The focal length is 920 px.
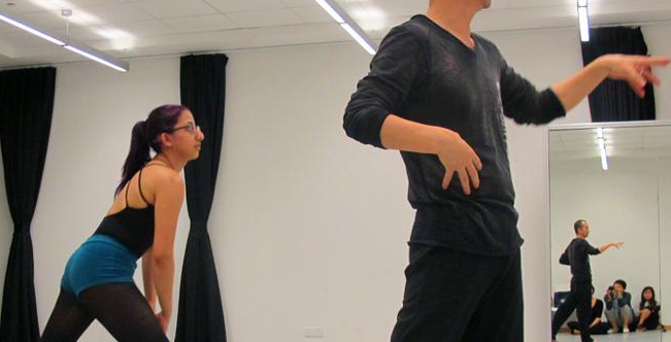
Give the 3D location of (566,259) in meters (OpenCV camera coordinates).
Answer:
(2.06, 0.79, 8.25)

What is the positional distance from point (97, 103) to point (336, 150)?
9.32 ft

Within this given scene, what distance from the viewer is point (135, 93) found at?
1014 cm

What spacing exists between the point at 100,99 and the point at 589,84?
350 inches

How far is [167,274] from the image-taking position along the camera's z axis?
3.26 metres

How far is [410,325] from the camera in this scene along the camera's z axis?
5.43 ft

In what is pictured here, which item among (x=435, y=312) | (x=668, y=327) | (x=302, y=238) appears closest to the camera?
(x=435, y=312)

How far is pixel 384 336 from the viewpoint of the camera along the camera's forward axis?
29.6 ft

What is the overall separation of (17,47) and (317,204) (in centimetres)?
373

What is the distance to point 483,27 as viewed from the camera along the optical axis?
28.9 ft

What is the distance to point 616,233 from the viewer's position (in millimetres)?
8127

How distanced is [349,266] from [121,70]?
3.19m

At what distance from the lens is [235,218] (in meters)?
9.63

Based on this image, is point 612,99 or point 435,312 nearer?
point 435,312

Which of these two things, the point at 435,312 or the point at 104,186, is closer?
the point at 435,312

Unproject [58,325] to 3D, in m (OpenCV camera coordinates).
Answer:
(-0.93, 0.52, 3.13)

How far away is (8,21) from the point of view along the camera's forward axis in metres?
7.79

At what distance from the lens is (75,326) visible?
10.3ft

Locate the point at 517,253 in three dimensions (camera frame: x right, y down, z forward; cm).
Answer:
(35, 16, 175)

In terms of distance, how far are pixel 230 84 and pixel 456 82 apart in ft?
27.1

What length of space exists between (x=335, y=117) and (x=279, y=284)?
1798 mm

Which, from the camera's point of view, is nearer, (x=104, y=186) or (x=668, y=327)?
(x=668, y=327)

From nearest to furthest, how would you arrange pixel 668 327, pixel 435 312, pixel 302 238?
1. pixel 435 312
2. pixel 668 327
3. pixel 302 238
